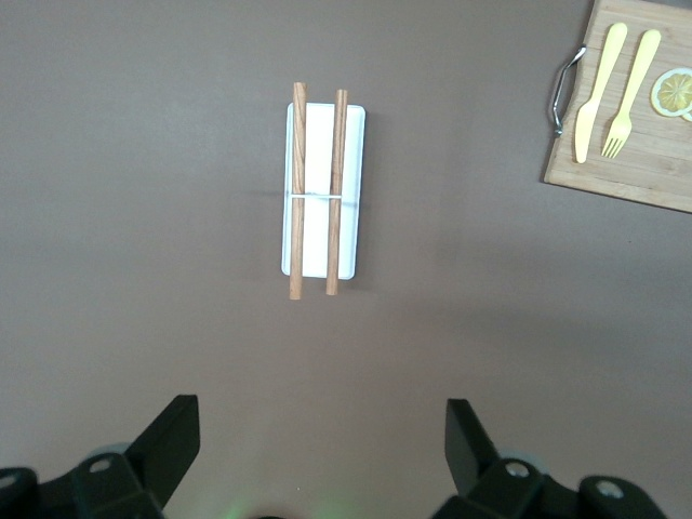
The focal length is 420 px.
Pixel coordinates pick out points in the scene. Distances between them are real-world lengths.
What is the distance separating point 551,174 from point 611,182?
0.083 metres

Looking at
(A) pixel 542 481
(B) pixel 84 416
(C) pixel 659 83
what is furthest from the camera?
(B) pixel 84 416

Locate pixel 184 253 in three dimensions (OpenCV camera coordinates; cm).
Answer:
(-24.5, -1.6, 62.0)

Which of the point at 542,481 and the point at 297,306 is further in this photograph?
the point at 297,306

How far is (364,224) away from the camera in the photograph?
0.604 meters

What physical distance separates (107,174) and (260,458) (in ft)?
1.631

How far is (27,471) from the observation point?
10.2cm

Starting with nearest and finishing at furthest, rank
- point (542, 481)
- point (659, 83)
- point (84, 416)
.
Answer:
point (542, 481)
point (659, 83)
point (84, 416)

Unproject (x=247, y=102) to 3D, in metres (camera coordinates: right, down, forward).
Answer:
(-0.142, -0.224, 0.578)

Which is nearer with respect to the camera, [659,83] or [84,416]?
[659,83]

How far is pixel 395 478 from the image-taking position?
67.7cm

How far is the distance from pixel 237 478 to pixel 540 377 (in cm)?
51.2

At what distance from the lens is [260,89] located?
574mm

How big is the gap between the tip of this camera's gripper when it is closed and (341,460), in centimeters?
57.0

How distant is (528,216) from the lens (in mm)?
595

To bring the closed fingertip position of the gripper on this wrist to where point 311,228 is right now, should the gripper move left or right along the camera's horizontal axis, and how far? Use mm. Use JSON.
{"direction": "left", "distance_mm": 39}

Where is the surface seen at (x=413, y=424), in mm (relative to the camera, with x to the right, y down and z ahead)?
(101, 253, 659)

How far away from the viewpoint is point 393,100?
0.571m

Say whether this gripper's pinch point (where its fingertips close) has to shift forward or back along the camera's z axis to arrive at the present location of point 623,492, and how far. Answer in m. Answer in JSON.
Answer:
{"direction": "back", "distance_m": 0.071}

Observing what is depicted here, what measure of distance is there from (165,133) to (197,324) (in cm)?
28.3

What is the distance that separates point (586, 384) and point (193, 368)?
1.997 ft

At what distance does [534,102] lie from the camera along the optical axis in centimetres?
56.6

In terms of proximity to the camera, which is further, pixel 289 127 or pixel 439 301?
pixel 439 301

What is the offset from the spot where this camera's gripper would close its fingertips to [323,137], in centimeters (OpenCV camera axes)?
(-2.4, -23.1, 39.5)

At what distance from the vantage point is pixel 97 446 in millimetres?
683

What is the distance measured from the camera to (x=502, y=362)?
0.635m

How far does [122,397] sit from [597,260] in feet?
2.484
